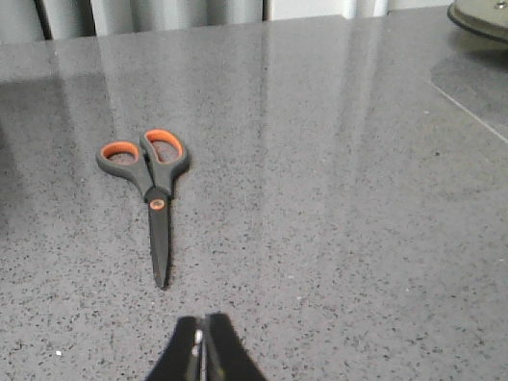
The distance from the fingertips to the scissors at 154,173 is 27.9 centimeters.
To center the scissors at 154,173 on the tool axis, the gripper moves 3.7 centimeters left and 2.8 centimeters down.
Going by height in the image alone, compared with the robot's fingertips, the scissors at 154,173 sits higher.
